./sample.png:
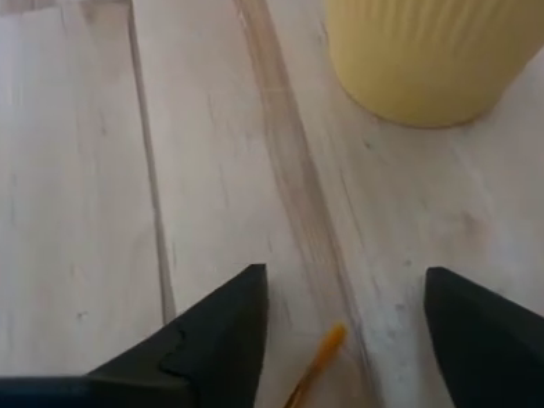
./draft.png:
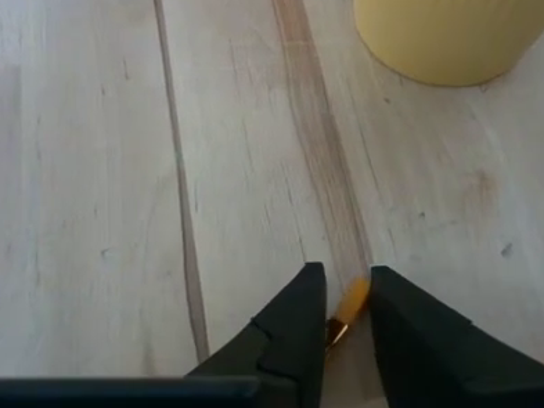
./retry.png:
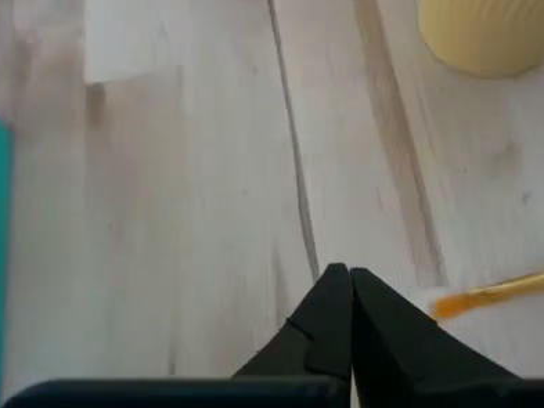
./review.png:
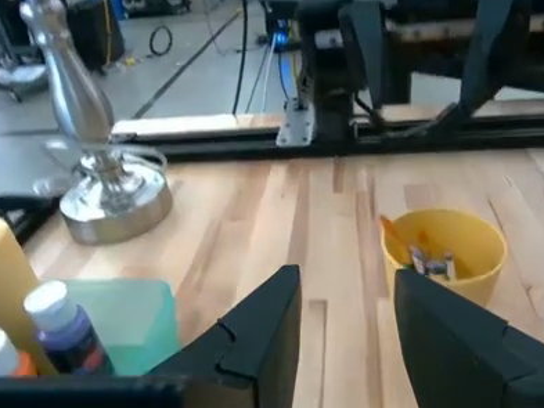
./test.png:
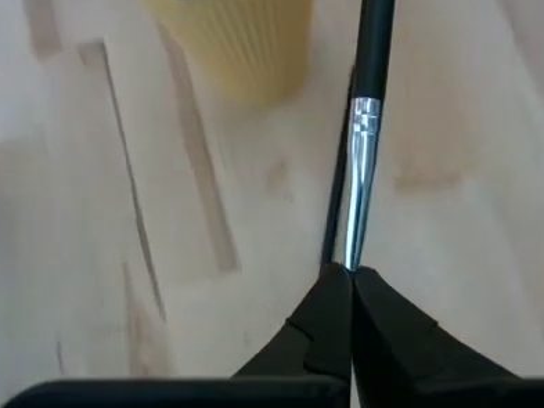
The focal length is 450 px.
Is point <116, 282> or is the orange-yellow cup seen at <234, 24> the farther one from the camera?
Point <116, 282>.
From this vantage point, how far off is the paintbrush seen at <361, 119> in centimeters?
Roughly 10.3 cm.
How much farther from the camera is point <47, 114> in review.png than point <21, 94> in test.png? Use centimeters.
311.9 cm.
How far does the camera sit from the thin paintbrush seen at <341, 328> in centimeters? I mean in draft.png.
Roughly 10.0 cm.
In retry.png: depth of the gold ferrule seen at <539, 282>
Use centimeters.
Roughly 14.3 cm.
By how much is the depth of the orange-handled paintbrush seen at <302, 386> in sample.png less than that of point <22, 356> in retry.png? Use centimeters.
7.8 cm.
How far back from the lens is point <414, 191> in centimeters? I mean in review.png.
Roughly 53.7 cm.
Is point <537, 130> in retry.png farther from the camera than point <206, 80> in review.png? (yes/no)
No.
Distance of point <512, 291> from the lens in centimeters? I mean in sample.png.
Roughly 9.5 cm.
